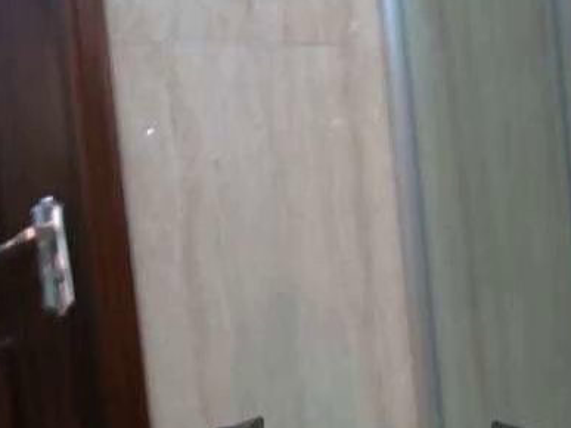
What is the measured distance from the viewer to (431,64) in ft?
3.038

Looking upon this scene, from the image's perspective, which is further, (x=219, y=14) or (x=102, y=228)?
(x=219, y=14)

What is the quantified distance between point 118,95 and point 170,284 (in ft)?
0.767

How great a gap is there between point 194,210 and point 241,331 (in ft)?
0.554

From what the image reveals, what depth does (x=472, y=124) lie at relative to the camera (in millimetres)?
877

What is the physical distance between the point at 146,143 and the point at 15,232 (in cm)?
23.8

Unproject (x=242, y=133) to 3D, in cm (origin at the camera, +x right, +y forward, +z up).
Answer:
(-7.0, 85.0, 10.0)

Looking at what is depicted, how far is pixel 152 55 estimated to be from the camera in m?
0.824

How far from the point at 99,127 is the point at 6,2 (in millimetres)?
238

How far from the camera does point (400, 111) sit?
915 millimetres

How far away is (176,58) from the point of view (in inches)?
32.78

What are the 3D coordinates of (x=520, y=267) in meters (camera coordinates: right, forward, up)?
(0.444, 0.854, -0.075)

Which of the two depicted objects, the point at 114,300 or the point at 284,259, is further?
the point at 284,259

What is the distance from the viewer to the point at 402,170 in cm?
91.0

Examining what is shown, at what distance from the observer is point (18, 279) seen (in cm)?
82.7

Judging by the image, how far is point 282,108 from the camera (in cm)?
87.2

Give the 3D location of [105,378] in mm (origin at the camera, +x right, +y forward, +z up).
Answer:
(-268, 748, -188)

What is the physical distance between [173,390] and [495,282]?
2.001 feet

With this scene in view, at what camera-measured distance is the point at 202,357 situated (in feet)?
2.616

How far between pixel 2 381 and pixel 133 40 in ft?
1.494
